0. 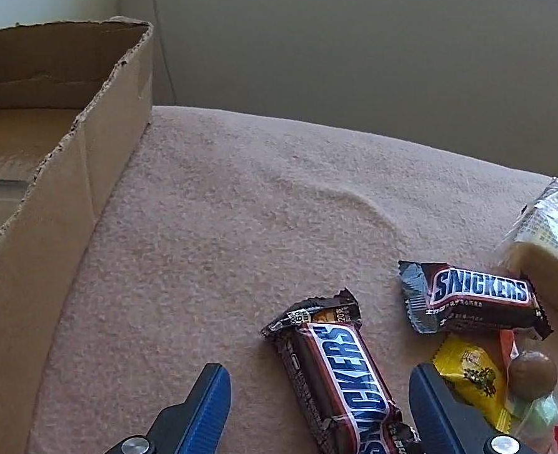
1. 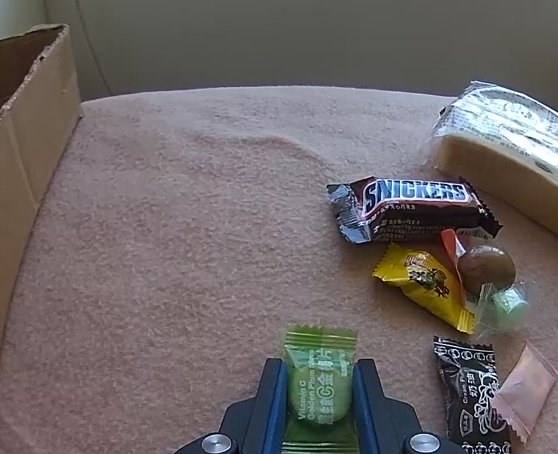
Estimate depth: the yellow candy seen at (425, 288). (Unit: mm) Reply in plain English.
About 137 millimetres.
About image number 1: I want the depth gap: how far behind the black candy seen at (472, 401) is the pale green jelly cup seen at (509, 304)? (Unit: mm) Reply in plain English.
Around 23 millimetres deeper.
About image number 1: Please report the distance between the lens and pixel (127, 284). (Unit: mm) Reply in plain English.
Maybe 139 millimetres.
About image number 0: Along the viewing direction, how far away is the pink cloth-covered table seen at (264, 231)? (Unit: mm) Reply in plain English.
Roughly 177 millimetres.
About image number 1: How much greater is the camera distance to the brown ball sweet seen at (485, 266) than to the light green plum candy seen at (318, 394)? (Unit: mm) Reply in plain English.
The brown ball sweet seen at (485, 266) is 39 millimetres farther back.
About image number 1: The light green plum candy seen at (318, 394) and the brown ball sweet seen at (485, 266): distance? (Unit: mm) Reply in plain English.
Best guess: 90 millimetres.
